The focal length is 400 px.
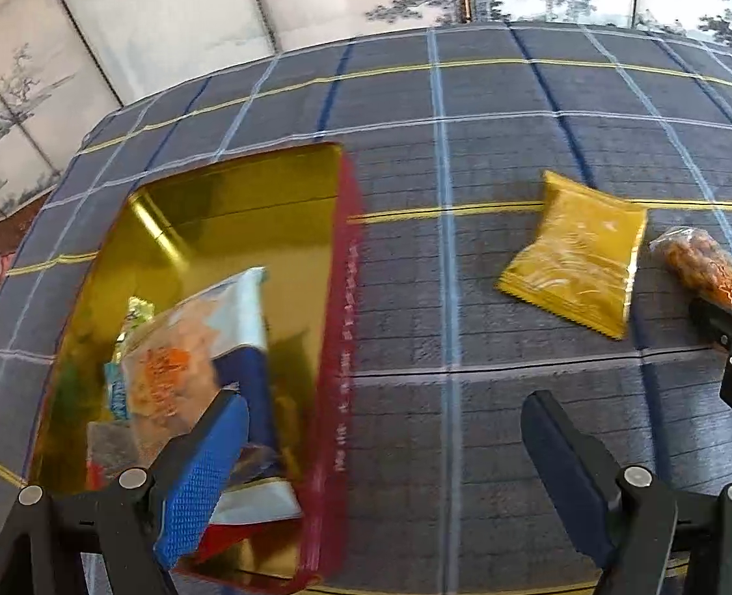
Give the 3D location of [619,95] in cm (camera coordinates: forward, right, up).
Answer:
(28.5, 23.5, 18.8)

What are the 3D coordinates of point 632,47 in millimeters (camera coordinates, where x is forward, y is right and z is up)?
(338, 322, 306)

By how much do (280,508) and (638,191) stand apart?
0.28 meters

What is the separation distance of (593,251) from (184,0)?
1.05 m

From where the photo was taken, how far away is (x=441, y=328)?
0.20 meters

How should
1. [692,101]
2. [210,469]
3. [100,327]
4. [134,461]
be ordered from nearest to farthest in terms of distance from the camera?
[210,469] < [134,461] < [100,327] < [692,101]

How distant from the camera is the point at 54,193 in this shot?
16.82 inches

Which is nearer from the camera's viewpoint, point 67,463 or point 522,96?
point 67,463

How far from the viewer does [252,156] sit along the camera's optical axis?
0.791 ft

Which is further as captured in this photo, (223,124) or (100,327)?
(223,124)

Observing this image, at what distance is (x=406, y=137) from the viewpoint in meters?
0.30

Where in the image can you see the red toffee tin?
(345, 314)

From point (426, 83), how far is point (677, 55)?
351mm

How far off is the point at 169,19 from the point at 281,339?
1.00 m

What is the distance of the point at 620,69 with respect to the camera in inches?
12.22

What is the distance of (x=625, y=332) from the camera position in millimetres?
176

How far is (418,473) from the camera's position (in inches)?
6.58

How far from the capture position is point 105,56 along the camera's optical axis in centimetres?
78.1
